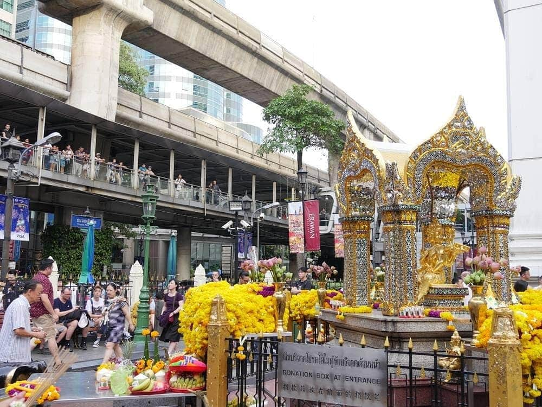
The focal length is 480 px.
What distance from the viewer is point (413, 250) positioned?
836 cm

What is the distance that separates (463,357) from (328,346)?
1.39 m

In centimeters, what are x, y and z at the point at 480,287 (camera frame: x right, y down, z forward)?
(342, 137, 783)

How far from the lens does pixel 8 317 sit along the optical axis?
6816 mm

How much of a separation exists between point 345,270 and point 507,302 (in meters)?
3.31

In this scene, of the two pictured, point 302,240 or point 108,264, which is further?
point 108,264

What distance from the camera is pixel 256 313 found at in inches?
302

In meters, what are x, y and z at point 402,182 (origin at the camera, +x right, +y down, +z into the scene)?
(2.28, -0.36, 8.31)

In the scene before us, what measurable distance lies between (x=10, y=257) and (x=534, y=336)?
1053 inches

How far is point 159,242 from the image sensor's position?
62500mm

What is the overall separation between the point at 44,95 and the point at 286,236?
26.7 metres

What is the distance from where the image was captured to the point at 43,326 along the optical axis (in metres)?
9.02

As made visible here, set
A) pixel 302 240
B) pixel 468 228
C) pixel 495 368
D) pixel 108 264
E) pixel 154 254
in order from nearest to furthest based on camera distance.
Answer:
pixel 495 368 → pixel 302 240 → pixel 108 264 → pixel 468 228 → pixel 154 254

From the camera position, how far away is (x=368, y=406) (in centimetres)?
508

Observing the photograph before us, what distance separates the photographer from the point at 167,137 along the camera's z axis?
30.7 metres

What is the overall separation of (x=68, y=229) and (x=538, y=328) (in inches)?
969

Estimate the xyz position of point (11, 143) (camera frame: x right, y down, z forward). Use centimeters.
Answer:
(-811, -187, 1495)

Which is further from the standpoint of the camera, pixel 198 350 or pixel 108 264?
pixel 108 264

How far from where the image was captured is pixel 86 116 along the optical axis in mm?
23859

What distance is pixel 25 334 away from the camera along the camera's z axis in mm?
6738

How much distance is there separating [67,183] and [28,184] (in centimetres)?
185

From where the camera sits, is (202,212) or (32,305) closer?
(32,305)

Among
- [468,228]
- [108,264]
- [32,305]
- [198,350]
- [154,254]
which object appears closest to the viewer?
[198,350]
